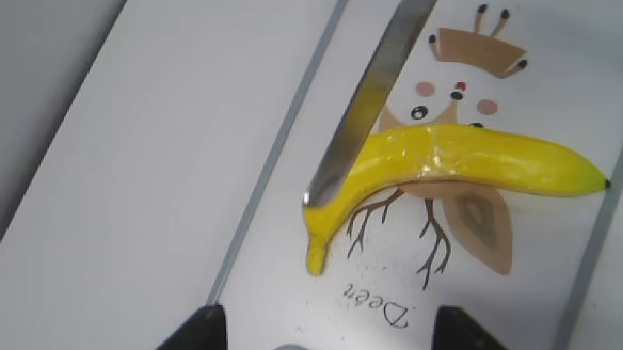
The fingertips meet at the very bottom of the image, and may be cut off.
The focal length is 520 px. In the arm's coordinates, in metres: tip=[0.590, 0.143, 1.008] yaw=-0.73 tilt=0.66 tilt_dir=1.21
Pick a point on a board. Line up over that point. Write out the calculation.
Board: pixel (298, 129)
Where the gripper would land: (418, 345)
Error right in the image ≈ -0.079 m
Error up in the image ≈ 0.151 m
Image right, in the arm's axes = (cos(yaw), sin(yaw)) = (cos(-0.73), sin(-0.73)) = (0.745, -0.667)
Image up, in the arm's axes = (-sin(yaw), cos(yaw)) = (0.667, 0.745)
Move = error right * image right + error up * image up = -0.079 * (0.745, -0.667) + 0.151 * (0.667, 0.745) = (0.042, 0.165) m
Target = tip + move = (0.590, 0.143) + (0.042, 0.165) = (0.632, 0.308) m
Length of the move = sqrt(0.042^2 + 0.165^2) = 0.170 m
Lined up already (within 0.02 m)? 0.170 >= 0.02, so no
